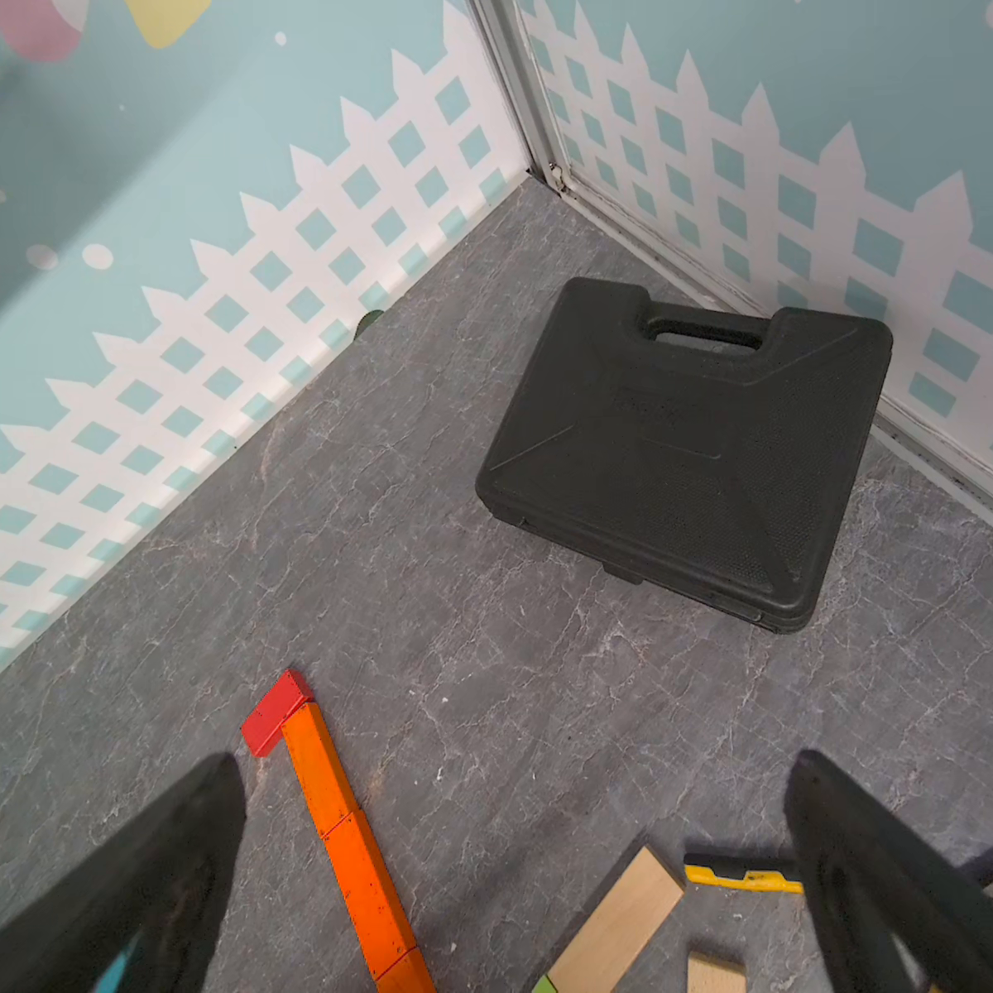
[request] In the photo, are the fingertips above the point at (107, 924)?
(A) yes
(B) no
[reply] (A) yes
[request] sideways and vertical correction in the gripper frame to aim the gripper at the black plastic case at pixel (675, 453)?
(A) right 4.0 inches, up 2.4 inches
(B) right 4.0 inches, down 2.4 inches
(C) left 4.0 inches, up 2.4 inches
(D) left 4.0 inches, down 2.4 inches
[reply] (B) right 4.0 inches, down 2.4 inches
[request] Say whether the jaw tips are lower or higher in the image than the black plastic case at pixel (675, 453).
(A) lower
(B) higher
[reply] (A) lower
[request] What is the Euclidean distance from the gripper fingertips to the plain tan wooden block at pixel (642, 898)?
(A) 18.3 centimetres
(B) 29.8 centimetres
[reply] (B) 29.8 centimetres
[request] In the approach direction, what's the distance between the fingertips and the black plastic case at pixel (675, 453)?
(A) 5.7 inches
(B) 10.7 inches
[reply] (B) 10.7 inches
